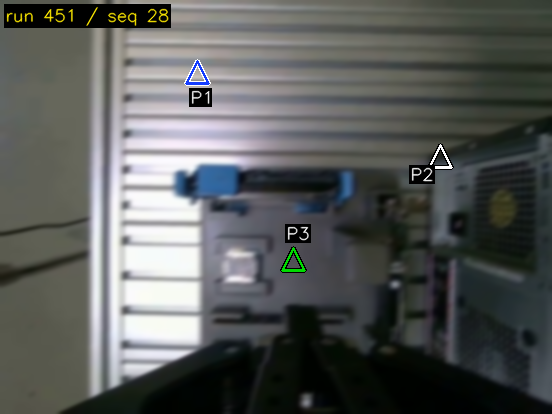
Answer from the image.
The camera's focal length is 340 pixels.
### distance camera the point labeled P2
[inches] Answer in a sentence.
The picture puts the point labeled P2 at a depth of 13.8 inches.

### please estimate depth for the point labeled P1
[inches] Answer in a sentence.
From the viewpoint of this photo, the point labeled P1 is 14.9 inches away.

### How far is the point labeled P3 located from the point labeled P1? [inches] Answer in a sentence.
From the point labeled P3 to the point labeled P1 it is 9.2 inches.

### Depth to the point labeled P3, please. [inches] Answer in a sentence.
The point labeled P3 has a depth from the camera of 14.6 inches.

